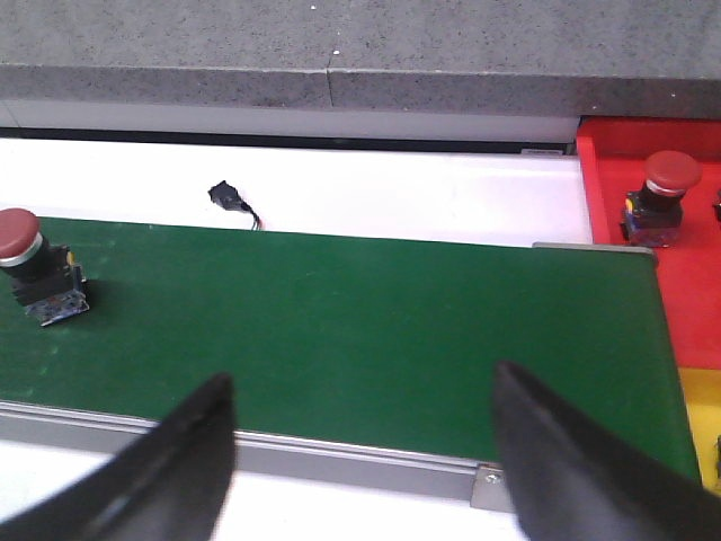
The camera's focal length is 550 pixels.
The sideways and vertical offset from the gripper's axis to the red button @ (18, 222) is 19.8 centimeters left and 2.3 centimeters down.
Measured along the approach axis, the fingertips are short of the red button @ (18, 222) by 21.4 centimeters.
